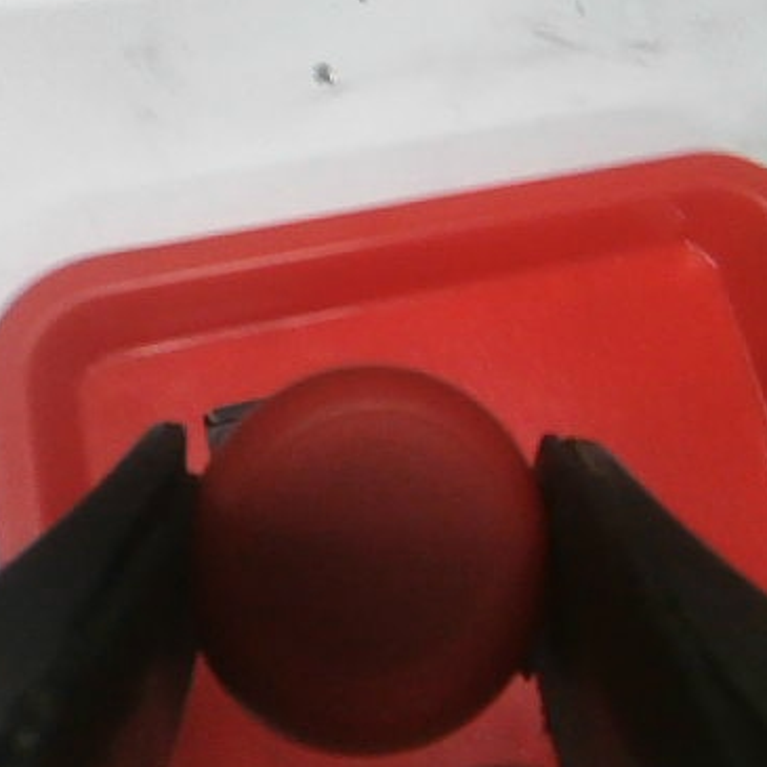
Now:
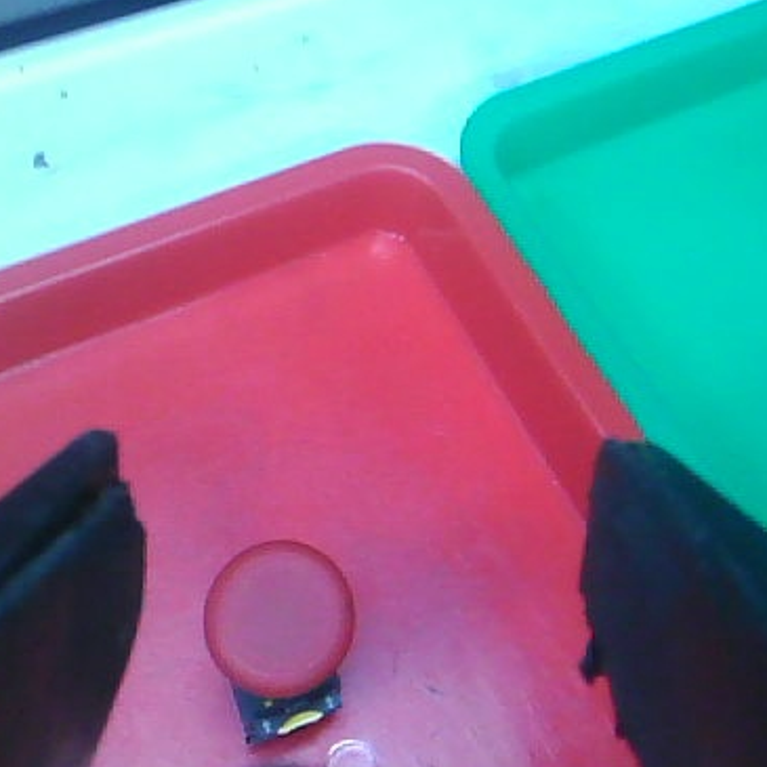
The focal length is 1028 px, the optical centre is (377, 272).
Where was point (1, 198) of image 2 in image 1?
[274, 112]
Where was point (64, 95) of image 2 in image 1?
out of view
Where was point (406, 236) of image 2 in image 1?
[721, 258]
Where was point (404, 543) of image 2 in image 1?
hidden
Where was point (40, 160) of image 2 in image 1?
[324, 74]
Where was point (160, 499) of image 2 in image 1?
hidden
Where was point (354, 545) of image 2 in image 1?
hidden
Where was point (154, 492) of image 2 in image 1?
hidden
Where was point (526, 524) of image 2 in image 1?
out of view
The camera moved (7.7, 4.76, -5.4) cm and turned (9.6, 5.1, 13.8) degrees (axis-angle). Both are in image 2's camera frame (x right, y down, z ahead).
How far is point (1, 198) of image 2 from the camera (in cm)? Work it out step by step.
Same point in image 1: (274, 112)
Lens distortion: small
With the camera's turn undone = (274, 112) rotated by (-9.6, -5.1, -13.8) degrees = (168, 323)
Parallax in x = 168 - 1 = 167 px
Pixels from centre = 168 - 377 = -209 px
Depth = (focal length * move right - pixels from centre * move ahead) / parallax = (1028 * 7.7 - (-209) * (-5.4)) / 167 = (7915.6 - 1128.6) / 167 = 6787 / 167 = 40.6 cm
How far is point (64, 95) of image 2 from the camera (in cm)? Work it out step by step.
Same point in image 1: out of view, so can't triangulate
Depth ~ 44.3 cm
